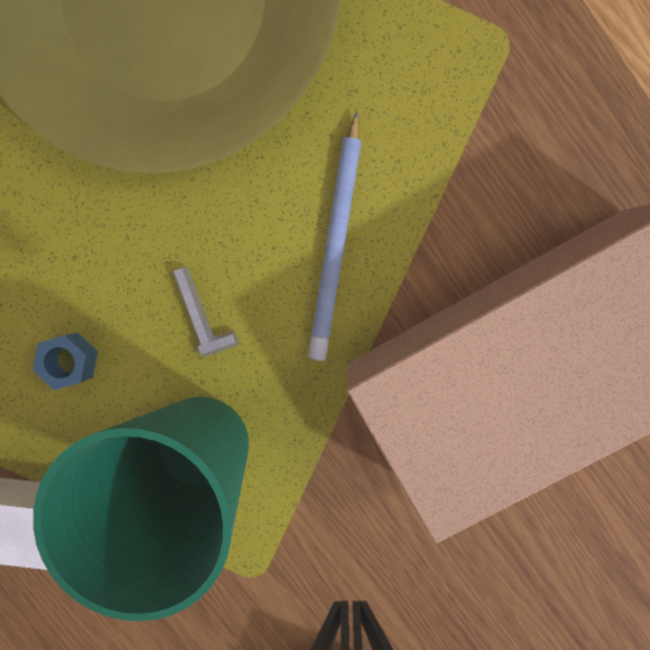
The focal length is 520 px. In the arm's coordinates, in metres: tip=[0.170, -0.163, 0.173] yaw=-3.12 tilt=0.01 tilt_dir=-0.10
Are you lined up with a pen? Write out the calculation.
Pen: pixel (336, 242)
Where the gripper would land: (348, 419)
Offset right in the image ≈ -0.003 m
Offset up in the image ≈ 0.093 m
Image right, in the arm's axes = (cos(yaw), sin(yaw)) = (cos(-3.12), sin(-3.12)) = (-1.000, -0.022)
Image up, in the arm's axes = (-sin(yaw), cos(yaw)) = (0.022, -1.000)
Move = offset right × image right + offset up × image up = -0.003 × (-1.000, -0.022) + 0.093 × (0.022, -1.000) = (0.005, -0.093) m
New position = tip + move = (0.170, -0.163) + (0.005, -0.093) = (0.175, -0.256) m
Length of the move = √(0.005² + (-0.093)²) = 0.093 m
Lined up (within 0.02 m)? 0.093 ≥ 0.02, so no
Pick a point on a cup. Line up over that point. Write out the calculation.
Cup: pixel (144, 510)
Where the gripper would land: (348, 419)
Offset right in the image ≈ -0.099 m
Offset up in the image ≈ -0.031 m
Image right, in the arm's axes = (cos(yaw), sin(yaw)) = (cos(-3.12), sin(-3.12)) = (-1.000, -0.022)
Image up, in the arm's axes = (-sin(yaw), cos(yaw)) = (0.022, -1.000)
Move = offset right × image right + offset up × image up = -0.099 × (-1.000, -0.022) + (-0.031) × (0.022, -1.000) = (0.098, 0.033) m
New position = tip + move = (0.170, -0.163) + (0.098, 0.033) = (0.268, -0.130) m
Length of the move = √(0.098² + 0.033²) = 0.103 m
Lined up already (within 0.02 m)? 0.103 ≥ 0.02, so no
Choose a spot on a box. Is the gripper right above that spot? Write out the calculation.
Box: pixel (517, 378)
Where the gripper would land: (348, 419)
Offset right in the image ≈ 0.069 m
Offset up in the image ≈ 0.034 m
Image right, in the arm's axes = (cos(yaw), sin(yaw)) = (cos(-3.12), sin(-3.12)) = (-1.000, -0.022)
Image up, in the arm's axes = (-sin(yaw), cos(yaw)) = (0.022, -1.000)
Move = offset right × image right + offset up × image up = 0.069 × (-1.000, -0.022) + 0.034 × (0.022, -1.000) = (-0.068, -0.036) m
New position = tip + move = (0.170, -0.163) + (-0.068, -0.036) = (0.102, -0.199) m
Length of the move = √((-0.068)² + (-0.036)²) = 0.077 m
Lined up (within 0.02 m)? 0.077 ≥ 0.02, so no
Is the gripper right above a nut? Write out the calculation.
Nut: pixel (52, 366)
Where the gripper would land: (348, 419)
Offset right in the image ≈ -0.155 m
Offset up in the image ≈ 0.034 m
Image right, in the arm's axes = (cos(yaw), sin(yaw)) = (cos(-3.12), sin(-3.12)) = (-1.000, -0.022)
Image up, in the arm's axes = (-sin(yaw), cos(yaw)) = (0.022, -1.000)
Move = offset right × image right + offset up × image up = -0.155 × (-1.000, -0.022) + 0.034 × (0.022, -1.000) = (0.156, -0.031) m
New position = tip + move = (0.170, -0.163) + (0.156, -0.031) = (0.326, -0.194) m
Length of the move = √(0.156² + (-0.031)²) = 0.159 m
Lined up (within 0.02 m)? 0.159 ≥ 0.02, so no
